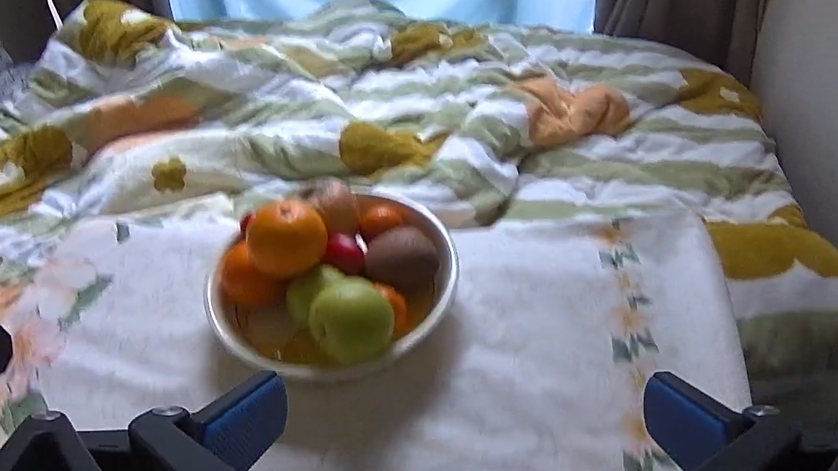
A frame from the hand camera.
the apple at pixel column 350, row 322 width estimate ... 0.05 m
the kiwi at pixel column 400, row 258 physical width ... 0.06 m
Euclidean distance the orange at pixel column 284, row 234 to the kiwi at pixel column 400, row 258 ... 0.09 m
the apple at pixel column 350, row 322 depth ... 0.34 m
